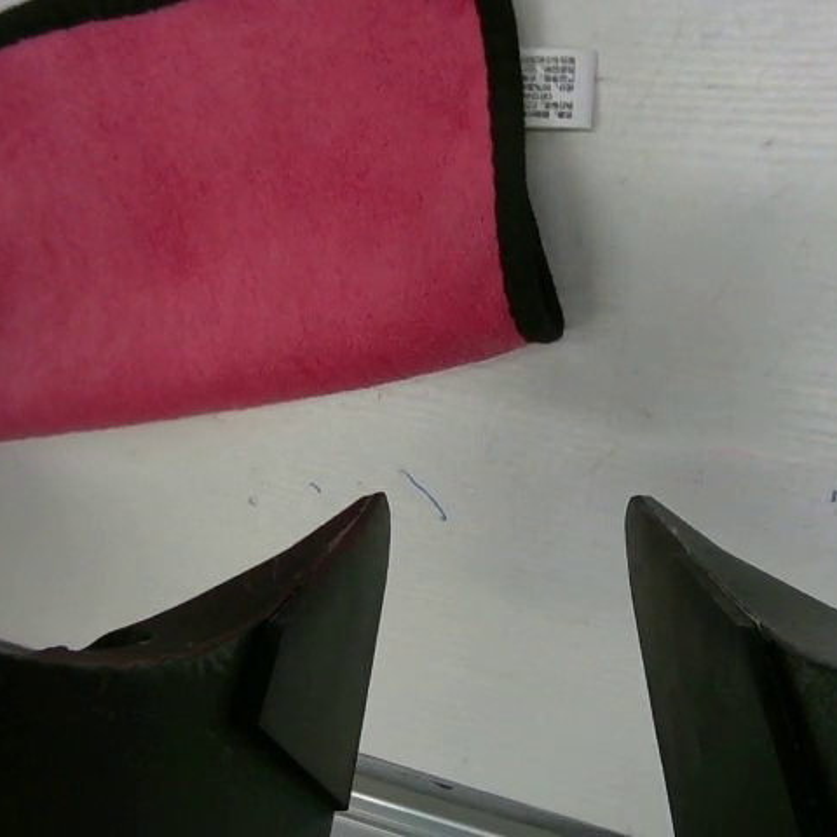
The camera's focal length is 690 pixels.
Drag the red towel at (217, 204) horizontally toward the nearest side edge of the frame. Which of its sides is at the front, right or left?
=> left
If you covered the half of the photo that does show the part of the red towel at (217, 204), which half would stay visible, right or left?
=> right
